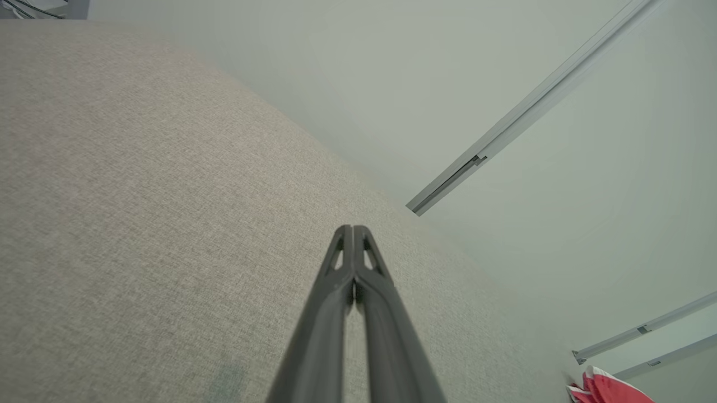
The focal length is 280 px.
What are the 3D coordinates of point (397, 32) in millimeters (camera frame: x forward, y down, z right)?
(596, -354, 89)

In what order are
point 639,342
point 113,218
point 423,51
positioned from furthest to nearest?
point 639,342, point 423,51, point 113,218

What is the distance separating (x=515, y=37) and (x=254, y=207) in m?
0.648

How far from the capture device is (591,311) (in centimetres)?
93.2

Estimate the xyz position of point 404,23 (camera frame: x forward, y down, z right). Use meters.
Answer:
(0.587, -0.368, 0.102)

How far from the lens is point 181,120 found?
25.9cm

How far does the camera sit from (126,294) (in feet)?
0.474

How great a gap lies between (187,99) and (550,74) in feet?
2.326

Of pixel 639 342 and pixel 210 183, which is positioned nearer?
pixel 210 183

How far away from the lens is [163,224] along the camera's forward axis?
0.593 ft

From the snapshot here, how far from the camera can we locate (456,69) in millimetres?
622

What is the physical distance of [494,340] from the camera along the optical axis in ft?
1.159

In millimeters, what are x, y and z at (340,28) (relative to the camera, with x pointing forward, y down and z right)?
(601, -364, -35)

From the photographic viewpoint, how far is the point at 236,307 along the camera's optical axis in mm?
176

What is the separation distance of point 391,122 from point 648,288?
1.006m

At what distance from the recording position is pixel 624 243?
792 mm

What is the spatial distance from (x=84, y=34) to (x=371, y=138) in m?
0.549

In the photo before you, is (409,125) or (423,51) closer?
(423,51)

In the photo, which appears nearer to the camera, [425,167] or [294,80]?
[294,80]

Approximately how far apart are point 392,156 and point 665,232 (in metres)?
0.828

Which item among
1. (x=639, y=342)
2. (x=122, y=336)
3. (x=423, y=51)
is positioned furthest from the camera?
(x=639, y=342)

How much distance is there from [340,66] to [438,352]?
1.954 feet

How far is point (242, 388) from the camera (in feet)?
0.497
